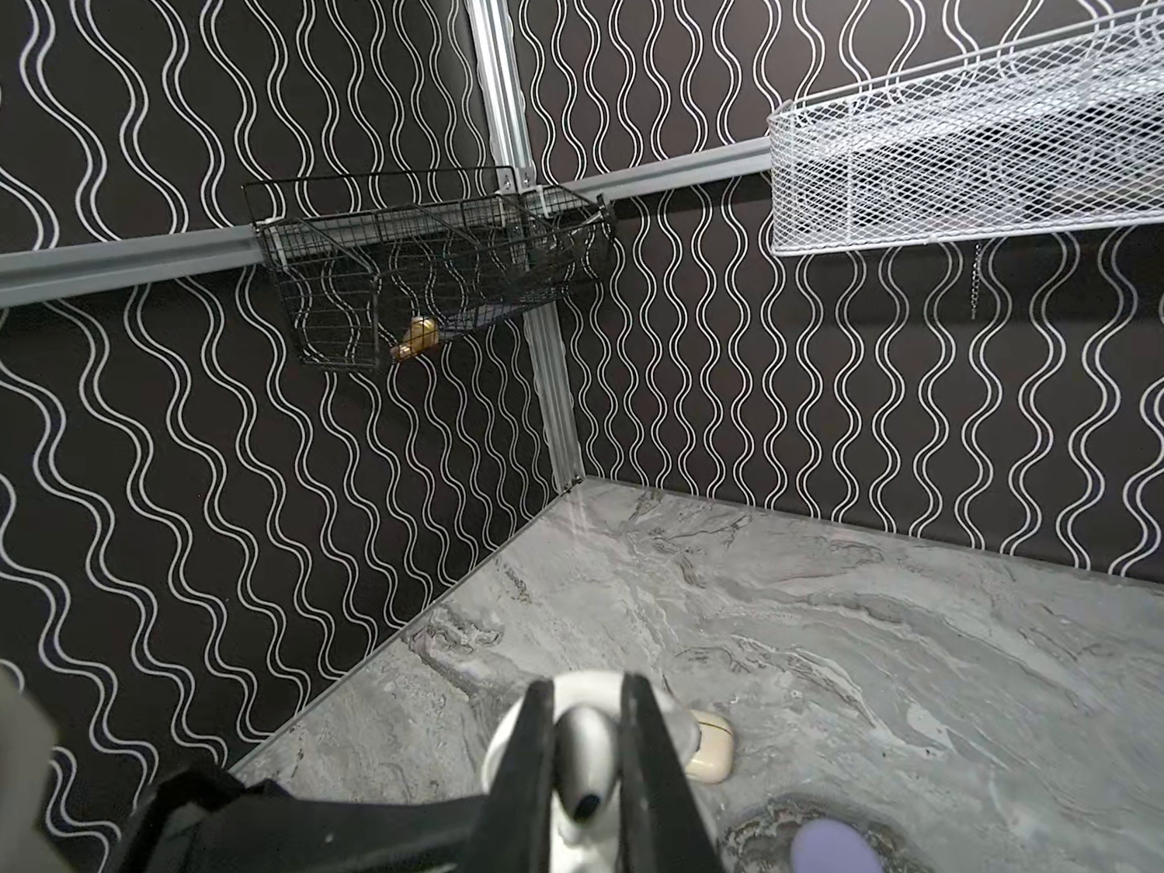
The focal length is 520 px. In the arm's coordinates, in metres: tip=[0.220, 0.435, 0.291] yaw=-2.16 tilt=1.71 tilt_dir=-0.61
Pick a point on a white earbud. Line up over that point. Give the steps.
White earbud: pixel (586, 766)
Spot straight below the gripper: below the image
Offset right in the image: about 0.003 m
Offset up in the image: about -0.020 m (as if seen from straight overhead; perspective puts the point's pixel above the landing spot)
Image right, in the arm's axes = (cos(yaw), sin(yaw)) = (cos(-2.16), sin(-2.16)) = (-0.556, -0.831)
Image up, in the arm's axes = (-sin(yaw), cos(yaw)) = (0.831, -0.556)
Move = offset right * image right + offset up * image up = 0.003 * (-0.556, -0.831) + (-0.020) * (0.831, -0.556) = (-0.018, 0.009) m
Target = tip + move = (0.220, 0.435) + (-0.018, 0.009) = (0.202, 0.444) m
Distance to move = sqrt((-0.018)^2 + 0.009^2) = 0.02012 m
Lined up before the move (within 0.02 m)? 0.02012 >= 0.02, so no
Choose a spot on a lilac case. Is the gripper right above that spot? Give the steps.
Lilac case: pixel (835, 855)
Spot straight below the gripper: below the image
Offset right in the image: about 0.104 m
Offset up in the image: about 0.133 m
Image right, in the arm's axes = (cos(yaw), sin(yaw)) = (cos(-2.16), sin(-2.16)) = (-0.556, -0.831)
Image up, in the arm's axes = (-sin(yaw), cos(yaw)) = (0.831, -0.556)
Move = offset right * image right + offset up * image up = 0.104 * (-0.556, -0.831) + 0.133 * (0.831, -0.556) = (0.053, -0.160) m
Target = tip + move = (0.220, 0.435) + (0.053, -0.160) = (0.273, 0.275) m
Distance to move = sqrt(0.053^2 + (-0.160)^2) = 0.169 m
Lined up (within 0.02 m)? 0.169 >= 0.02, so no
